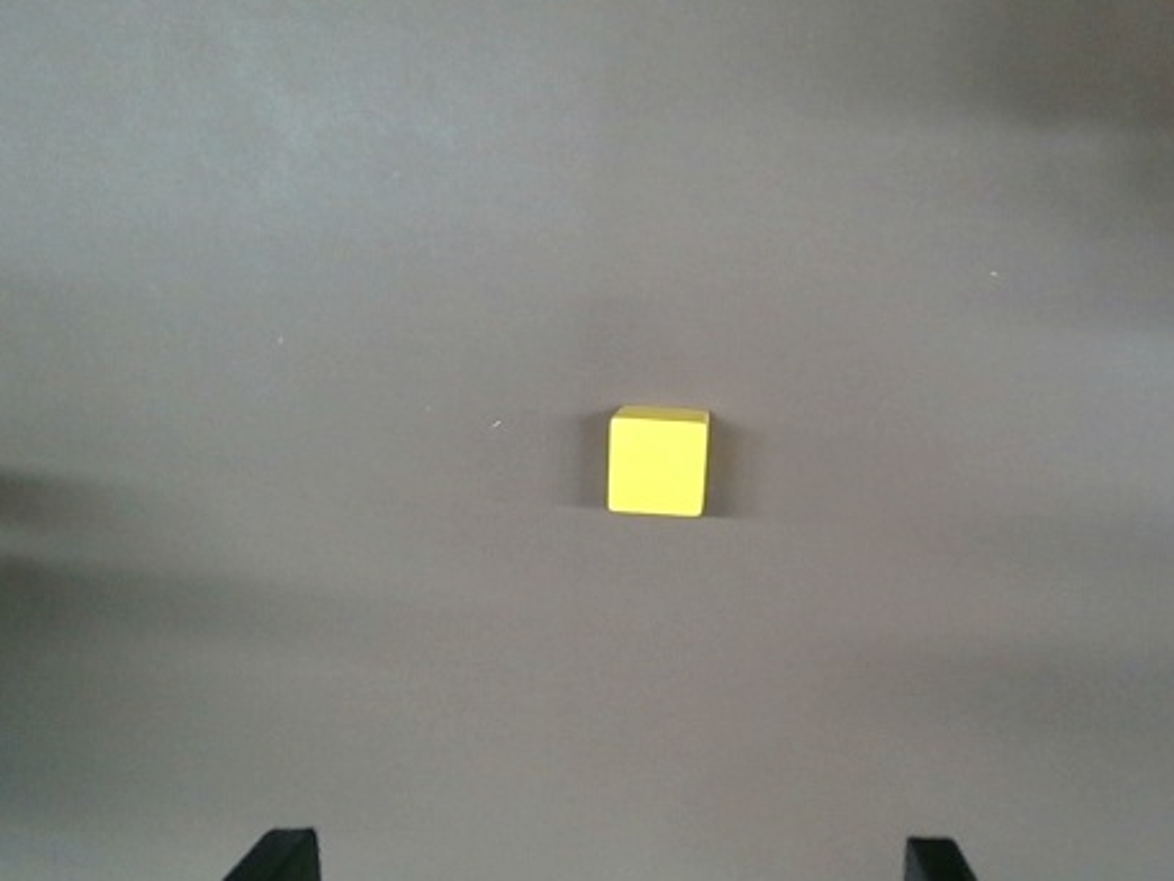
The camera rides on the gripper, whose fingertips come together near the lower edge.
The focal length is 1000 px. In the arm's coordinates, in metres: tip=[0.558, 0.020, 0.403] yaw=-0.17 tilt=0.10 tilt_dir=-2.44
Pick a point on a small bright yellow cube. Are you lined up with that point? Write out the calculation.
Small bright yellow cube: pixel (661, 443)
Where the gripper would land: (709, 465)
Error right in the image ≈ -0.022 m
Error up in the image ≈ 0.018 m
Image right, in the arm's axes = (cos(yaw), sin(yaw)) = (cos(-0.17), sin(-0.17)) = (0.986, -0.169)
Image up, in the arm's axes = (-sin(yaw), cos(yaw)) = (0.169, 0.986)
Move = error right × image right + error up × image up = -0.022 × (0.986, -0.169) + 0.018 × (0.169, 0.986) = (-0.019, 0.021) m
Goal = tip + move = (0.558, 0.020) + (-0.019, 0.021) = (0.539, 0.041) m
Length of the move = √((-0.019)² + 0.021²) = 0.028 m
Lined up (within 0.02 m)? 0.028 ≥ 0.02, so no
